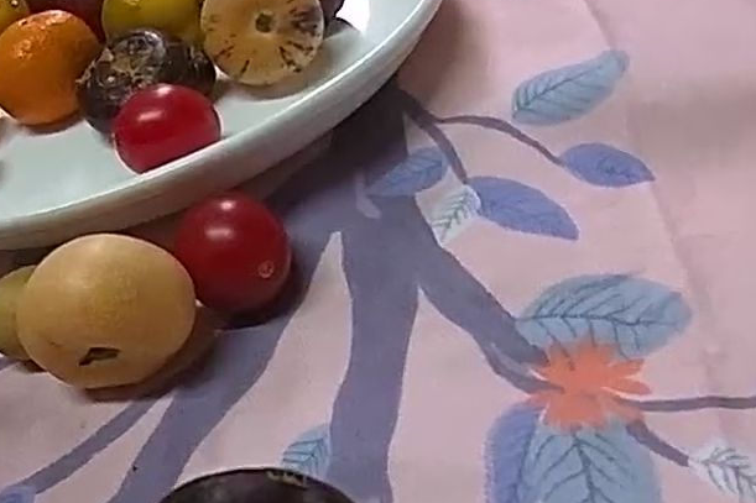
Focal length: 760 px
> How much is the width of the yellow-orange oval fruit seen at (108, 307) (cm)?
4.4 cm
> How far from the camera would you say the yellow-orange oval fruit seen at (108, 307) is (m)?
Looks like 0.170 m.
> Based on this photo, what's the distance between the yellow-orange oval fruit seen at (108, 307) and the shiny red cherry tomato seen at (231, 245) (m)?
About 0.036 m, straight-line.
